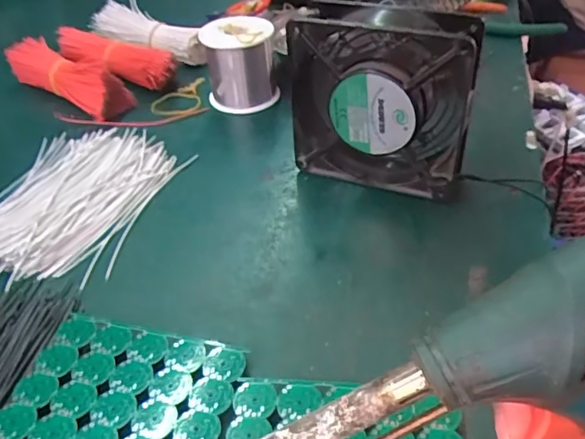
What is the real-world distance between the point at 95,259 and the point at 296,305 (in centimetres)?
14.1

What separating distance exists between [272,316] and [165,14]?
1037mm

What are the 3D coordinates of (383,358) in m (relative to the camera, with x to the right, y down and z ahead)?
(0.048, 0.073, 0.282)

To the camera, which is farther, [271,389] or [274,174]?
[274,174]

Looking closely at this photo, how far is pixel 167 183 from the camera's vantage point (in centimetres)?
40.8

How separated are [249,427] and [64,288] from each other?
0.155m

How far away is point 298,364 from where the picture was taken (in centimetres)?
28.4

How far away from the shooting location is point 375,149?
1.218 ft

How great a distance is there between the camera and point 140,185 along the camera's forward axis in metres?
0.405

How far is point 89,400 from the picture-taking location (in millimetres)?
263

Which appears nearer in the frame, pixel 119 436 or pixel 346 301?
pixel 119 436

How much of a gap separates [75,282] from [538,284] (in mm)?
272

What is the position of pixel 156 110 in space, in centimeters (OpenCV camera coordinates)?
(-12.8, -10.3, 50.5)

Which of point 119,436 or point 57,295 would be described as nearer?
point 119,436

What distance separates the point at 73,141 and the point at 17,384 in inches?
9.94

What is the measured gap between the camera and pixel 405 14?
1.095 feet

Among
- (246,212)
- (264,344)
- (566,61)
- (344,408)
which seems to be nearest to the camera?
(344,408)

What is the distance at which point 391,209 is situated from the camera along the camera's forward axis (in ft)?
1.259

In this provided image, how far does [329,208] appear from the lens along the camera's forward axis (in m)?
0.384

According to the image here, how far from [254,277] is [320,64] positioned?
14.6cm

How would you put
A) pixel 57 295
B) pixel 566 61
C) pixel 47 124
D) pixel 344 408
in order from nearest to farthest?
pixel 344 408
pixel 57 295
pixel 47 124
pixel 566 61

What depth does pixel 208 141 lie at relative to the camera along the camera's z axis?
46.0 centimetres

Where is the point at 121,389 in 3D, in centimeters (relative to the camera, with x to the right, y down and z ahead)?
(-8.6, 8.5, 26.8)
